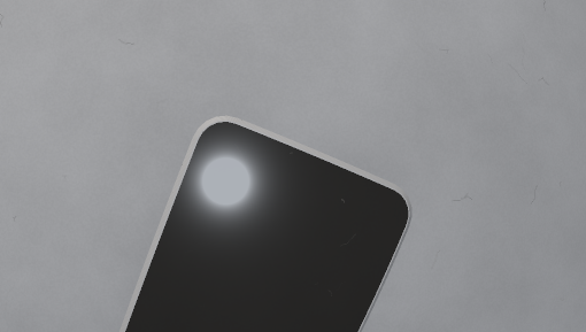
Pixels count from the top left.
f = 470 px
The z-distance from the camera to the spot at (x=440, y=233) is 16 centimeters.
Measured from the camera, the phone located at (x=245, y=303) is 15 centimeters away.
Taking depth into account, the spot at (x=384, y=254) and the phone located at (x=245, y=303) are 5 centimeters apart.
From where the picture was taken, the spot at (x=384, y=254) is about 15 centimeters away.
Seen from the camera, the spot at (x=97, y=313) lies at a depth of 15 centimeters.
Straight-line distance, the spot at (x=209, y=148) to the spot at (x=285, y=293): 5 centimeters.
